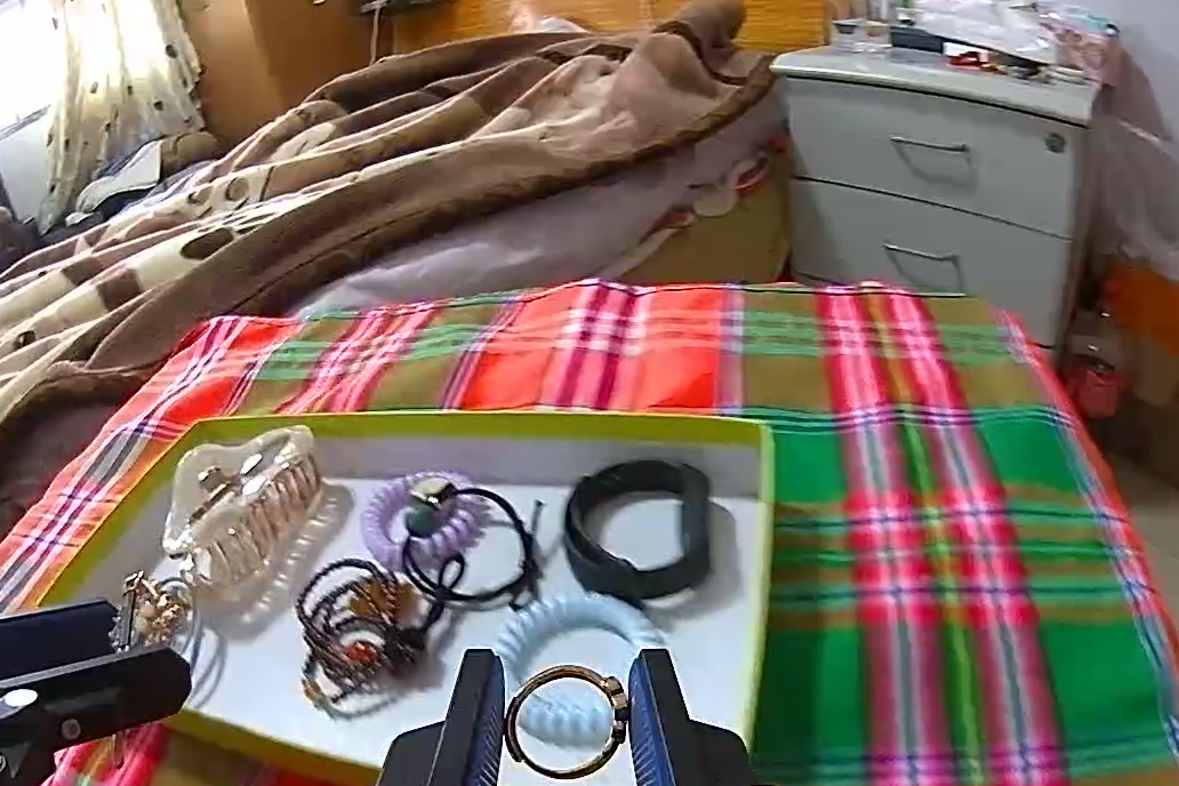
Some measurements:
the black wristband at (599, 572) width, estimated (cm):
5
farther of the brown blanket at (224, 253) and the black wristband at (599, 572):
brown blanket
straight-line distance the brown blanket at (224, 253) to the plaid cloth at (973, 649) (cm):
66
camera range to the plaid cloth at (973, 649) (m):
0.19
